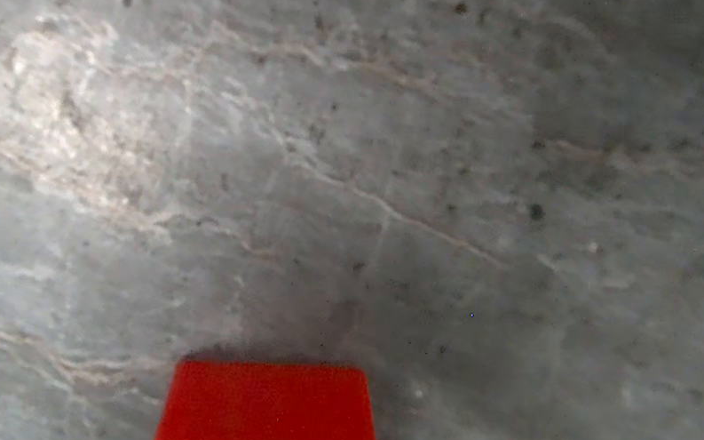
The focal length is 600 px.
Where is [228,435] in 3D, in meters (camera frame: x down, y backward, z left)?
(0.028, -0.087, 0.018)

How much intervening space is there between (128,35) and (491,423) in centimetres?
8.5

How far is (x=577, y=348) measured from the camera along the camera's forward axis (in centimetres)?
10.7

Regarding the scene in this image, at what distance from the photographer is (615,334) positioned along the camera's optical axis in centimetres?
10.7

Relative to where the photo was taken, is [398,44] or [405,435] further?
[405,435]

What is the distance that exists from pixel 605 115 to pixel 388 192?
34 mm

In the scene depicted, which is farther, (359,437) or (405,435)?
(405,435)

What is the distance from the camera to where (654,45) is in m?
0.090

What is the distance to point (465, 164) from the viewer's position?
0.094 metres

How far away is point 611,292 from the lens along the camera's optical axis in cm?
10.4

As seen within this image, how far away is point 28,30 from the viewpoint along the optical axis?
0.081 meters

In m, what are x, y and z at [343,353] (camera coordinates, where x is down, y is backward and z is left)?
(0.020, -0.104, 0.002)

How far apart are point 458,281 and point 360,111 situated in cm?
3.1

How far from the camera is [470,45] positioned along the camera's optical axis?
8.8cm

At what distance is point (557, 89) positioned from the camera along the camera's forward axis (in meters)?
0.091

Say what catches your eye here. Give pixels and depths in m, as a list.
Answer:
- red brick (264, 427): 0.089 m

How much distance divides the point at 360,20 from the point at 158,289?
5.2 cm
